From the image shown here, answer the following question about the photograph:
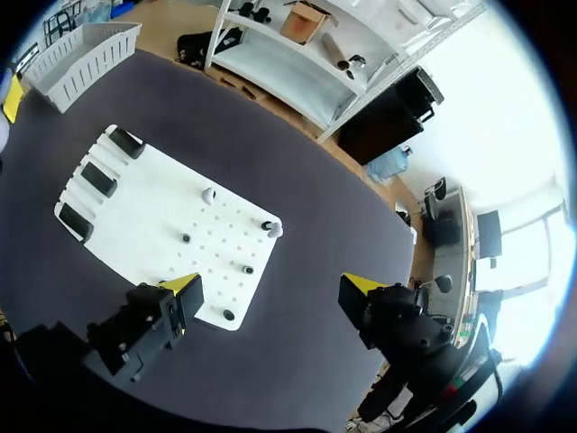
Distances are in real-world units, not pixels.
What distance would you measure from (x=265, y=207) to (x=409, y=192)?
2413mm

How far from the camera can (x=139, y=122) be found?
0.205 meters

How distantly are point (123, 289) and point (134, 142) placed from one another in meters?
0.175

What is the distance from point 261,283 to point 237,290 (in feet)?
0.110

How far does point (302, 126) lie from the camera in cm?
139.2

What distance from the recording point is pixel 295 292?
244 mm

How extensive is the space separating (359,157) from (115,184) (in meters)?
1.702

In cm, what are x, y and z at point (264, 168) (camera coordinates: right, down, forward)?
(-1.8, -6.2, 27.5)

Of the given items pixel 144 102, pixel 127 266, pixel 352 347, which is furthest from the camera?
pixel 352 347

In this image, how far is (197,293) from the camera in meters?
0.094

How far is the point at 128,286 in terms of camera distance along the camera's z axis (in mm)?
157

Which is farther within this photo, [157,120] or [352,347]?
[352,347]

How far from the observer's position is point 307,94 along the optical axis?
4.353ft

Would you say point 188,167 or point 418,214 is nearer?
point 188,167

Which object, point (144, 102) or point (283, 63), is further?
point (283, 63)

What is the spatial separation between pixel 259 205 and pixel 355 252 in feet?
0.621

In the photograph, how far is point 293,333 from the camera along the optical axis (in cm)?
22.7

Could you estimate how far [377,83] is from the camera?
85.2cm

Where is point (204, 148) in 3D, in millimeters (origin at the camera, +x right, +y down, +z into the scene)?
(-101, -86, 242)

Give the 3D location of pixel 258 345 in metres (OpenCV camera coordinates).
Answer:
(-0.025, 0.175, 0.203)

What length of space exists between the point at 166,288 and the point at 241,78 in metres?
1.607

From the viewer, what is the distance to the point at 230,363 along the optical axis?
0.592 feet

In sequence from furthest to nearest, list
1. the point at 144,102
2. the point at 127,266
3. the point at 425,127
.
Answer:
the point at 425,127 → the point at 144,102 → the point at 127,266
